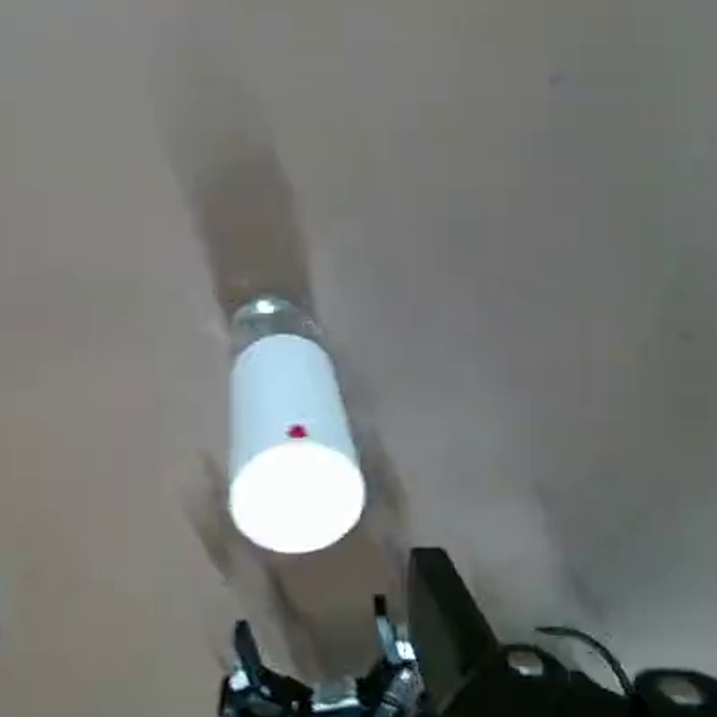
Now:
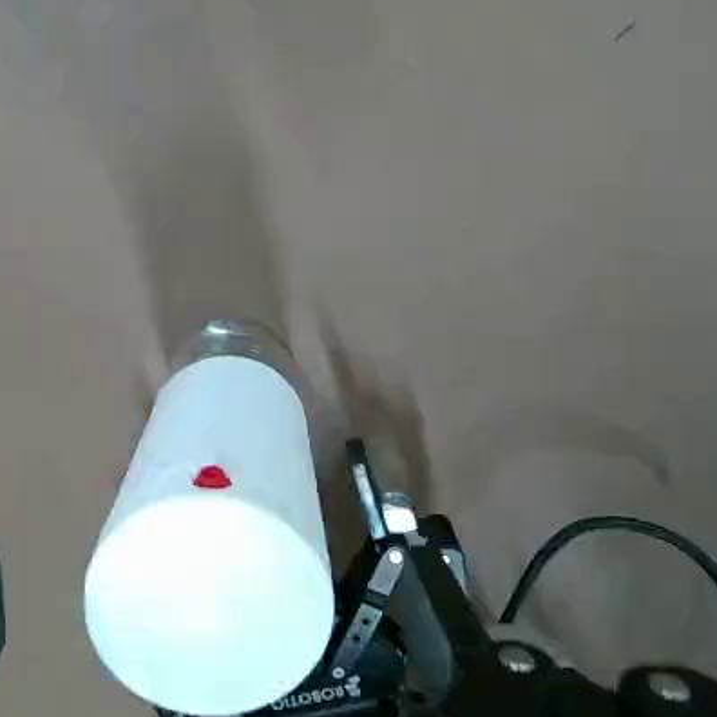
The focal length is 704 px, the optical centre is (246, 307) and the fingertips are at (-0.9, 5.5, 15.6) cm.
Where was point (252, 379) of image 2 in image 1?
[302, 352]
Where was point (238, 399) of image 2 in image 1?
[296, 369]
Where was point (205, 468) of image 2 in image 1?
[292, 425]
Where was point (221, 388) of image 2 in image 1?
[284, 360]
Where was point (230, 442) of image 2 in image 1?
[301, 404]
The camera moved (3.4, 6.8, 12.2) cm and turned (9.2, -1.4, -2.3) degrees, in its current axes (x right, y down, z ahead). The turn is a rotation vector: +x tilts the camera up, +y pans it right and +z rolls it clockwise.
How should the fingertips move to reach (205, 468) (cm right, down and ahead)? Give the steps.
Same point in image 1: (292, 425)
Lens distortion: small
Corrected for the turn = (292, 425) rotated by (-9.2, 1.4, 2.3) degrees = (304, 548)
Shift in x = 304 - 205 = 99 px
Pixels from centre = 304 - 246 = 58 px
Depth = (focal length · move right - pixels from centre · move ahead) / shift = (704 · 3.4 - 58 · 12.2) / 99 = (2393.6 - 707.6) / 99 = 1686 / 99 = 17.0 cm
Right of the camera = (x - centre x) · depth / focal length = (205 - 246) · 17.0 / 704 = -1.0 cm
Down from the camera = (y - centre y) · depth / focal length = (468 - 307) · 17.0 / 704 = 3.9 cm
From the fingertips = (right, down, depth) - fingertips = (-1.0, 3.9, 17.0) - (-0.9, 5.5, 15.6) = (-0.1, -1.6, 1.4) cm
Between the fingers? no
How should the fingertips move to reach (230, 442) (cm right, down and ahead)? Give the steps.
Same point in image 1: (301, 404)
Lens distortion: small
Corrected for the turn = (301, 404) rotated by (-9.2, 1.4, 2.3) degrees = (314, 526)
Shift in x = 314 - 230 = 84 px
Pixels from centre = 314 - 246 = 68 px
Depth = (focal length · move right - pixels from centre · move ahead) / shift = (704 · 3.4 - 68 · 12.2) / 84 = (2393.6 - 829.6) / 84 = 1564 / 84 = 18.6 cm
Right of the camera = (x - centre x) · depth / focal length = (230 - 246) · 18.6 / 704 = -0.4 cm
Down from the camera = (y - centre y) · depth / focal length = (442 - 307) · 18.6 / 704 = 3.6 cm
From the fingertips = (right, down, depth) - fingertips = (-0.4, 3.6, 18.6) - (-0.9, 5.5, 15.6) = (0.5, -1.9, 3.0) cm
Between the fingers? no
